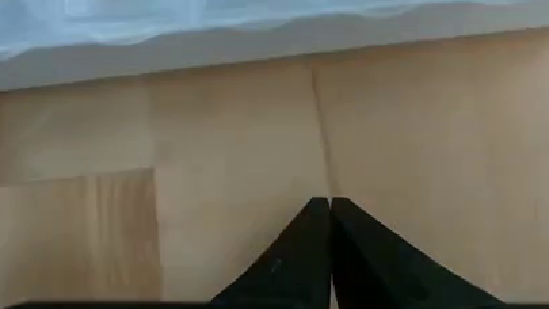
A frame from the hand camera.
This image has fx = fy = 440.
1. What's farther from the viewpoint: point (x=263, y=3) or point (x=510, y=159)?
point (x=510, y=159)
2. Estimate depth: point (x=530, y=278).
0.105 meters
3. What's the range from the camera to point (x=129, y=50)?
0.092 meters
4. So how far away from us is point (x=91, y=80) in this picture?
0.111 meters
